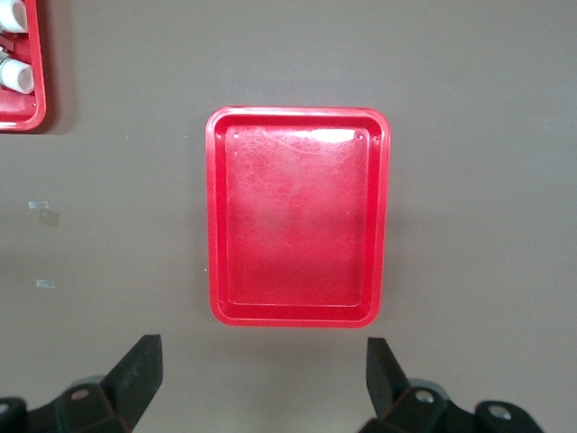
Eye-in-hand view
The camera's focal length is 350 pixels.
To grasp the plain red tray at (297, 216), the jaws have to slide right.
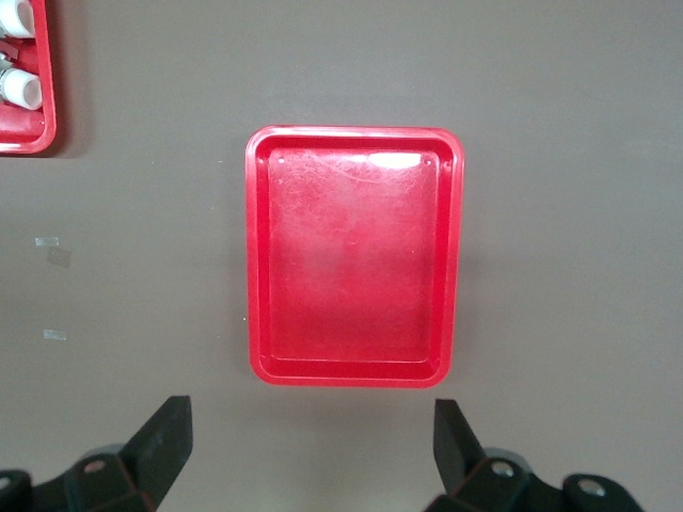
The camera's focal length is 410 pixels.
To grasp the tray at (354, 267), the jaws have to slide right.
